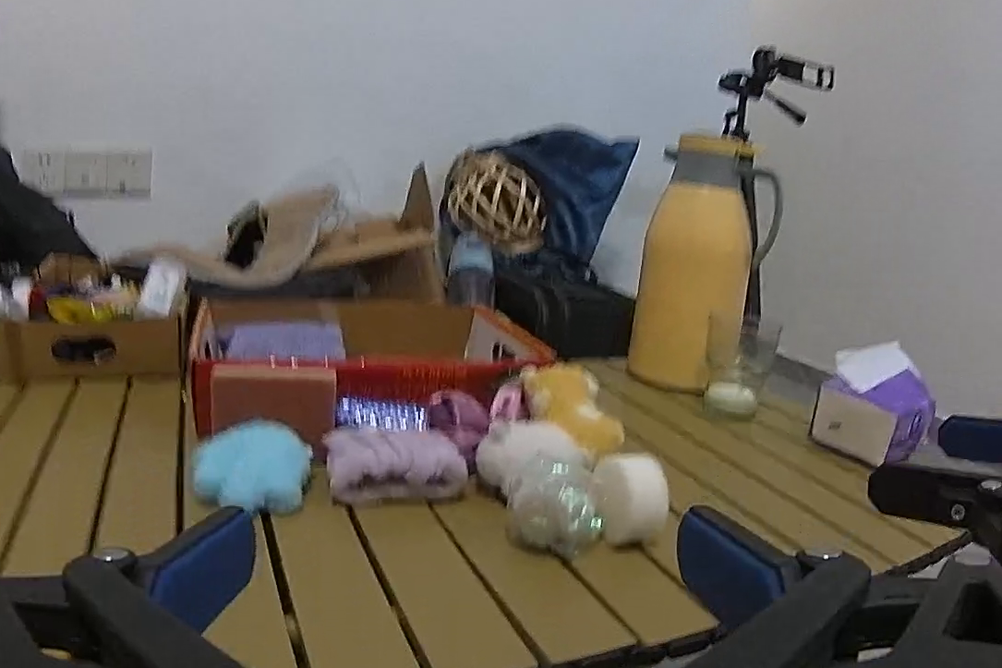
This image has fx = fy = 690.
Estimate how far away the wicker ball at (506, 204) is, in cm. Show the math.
Physical span ≈ 20.7 cm
Endpoints: (448, 175), (544, 224)
Span in pixels = √((544 − 448)² + (224 − 175)²) = 108 px
Depth = focal length × physical span ÷ span in pixels = 690 × 20.7 ÷ 108 = 132.2 cm
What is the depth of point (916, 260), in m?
2.096
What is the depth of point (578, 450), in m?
0.498
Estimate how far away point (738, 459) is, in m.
0.611
